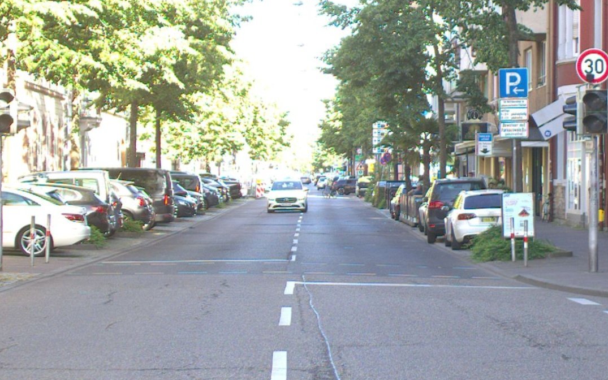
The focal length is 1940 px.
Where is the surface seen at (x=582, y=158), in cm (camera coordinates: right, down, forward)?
(899, -103, 6235)

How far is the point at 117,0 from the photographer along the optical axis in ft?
140

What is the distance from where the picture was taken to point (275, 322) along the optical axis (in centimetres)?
1992

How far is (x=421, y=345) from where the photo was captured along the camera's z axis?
17.4 meters

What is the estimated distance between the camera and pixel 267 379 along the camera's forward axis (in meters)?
14.4

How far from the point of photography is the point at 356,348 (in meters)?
17.1

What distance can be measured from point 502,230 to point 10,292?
17.1 meters

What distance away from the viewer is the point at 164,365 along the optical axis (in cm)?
1542

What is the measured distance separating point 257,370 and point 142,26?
3131 centimetres

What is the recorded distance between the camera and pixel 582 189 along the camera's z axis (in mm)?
62470

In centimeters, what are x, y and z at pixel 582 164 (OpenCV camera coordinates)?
(898, -82, 6231)

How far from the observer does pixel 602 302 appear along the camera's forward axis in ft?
79.5

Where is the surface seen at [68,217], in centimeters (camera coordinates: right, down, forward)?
(-438, 51, 3613)

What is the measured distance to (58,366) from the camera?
602 inches

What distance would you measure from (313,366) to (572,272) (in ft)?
54.5
